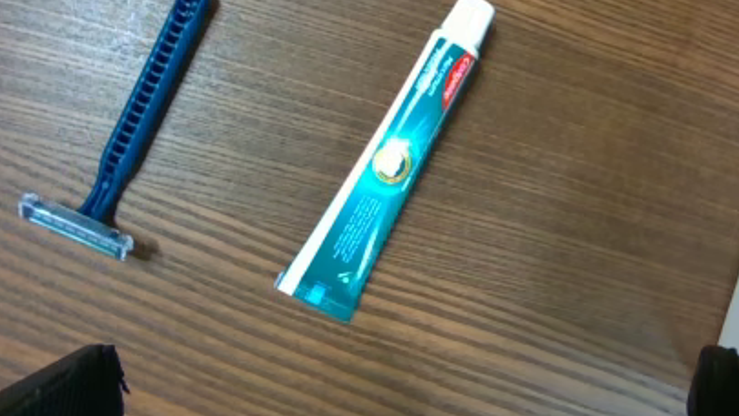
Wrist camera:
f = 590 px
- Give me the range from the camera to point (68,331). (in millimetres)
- The camera is 252 millimeters from point (68,331).
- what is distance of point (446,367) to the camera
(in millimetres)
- It's about 261 millimeters away.
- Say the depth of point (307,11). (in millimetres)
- 248 millimeters from the camera.
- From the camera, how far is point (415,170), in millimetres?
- Roughly 242 millimeters from the viewpoint.
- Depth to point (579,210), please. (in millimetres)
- 260 millimeters from the camera.
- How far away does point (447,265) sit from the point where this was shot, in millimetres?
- I'd estimate 258 millimeters.
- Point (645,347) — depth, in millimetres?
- Roughly 265 millimeters from the viewpoint.
